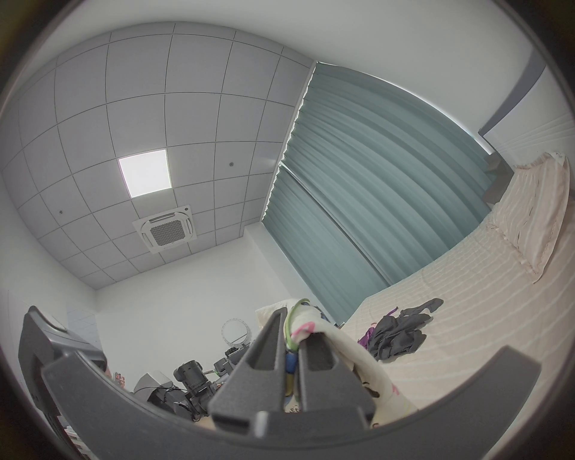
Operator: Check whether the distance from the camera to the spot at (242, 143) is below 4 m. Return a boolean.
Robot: True
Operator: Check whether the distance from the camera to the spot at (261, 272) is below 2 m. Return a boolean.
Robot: False
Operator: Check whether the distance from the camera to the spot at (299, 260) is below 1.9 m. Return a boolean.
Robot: False
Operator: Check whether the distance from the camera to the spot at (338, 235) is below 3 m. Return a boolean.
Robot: True
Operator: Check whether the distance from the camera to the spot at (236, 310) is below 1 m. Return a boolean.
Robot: False
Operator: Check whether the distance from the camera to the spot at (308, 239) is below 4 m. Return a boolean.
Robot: True
